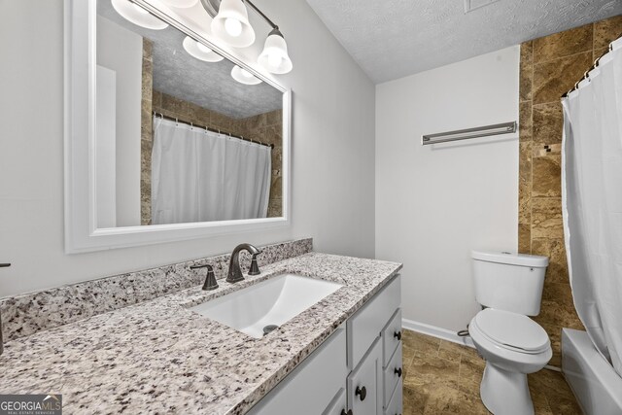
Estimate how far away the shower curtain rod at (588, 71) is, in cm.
123.3
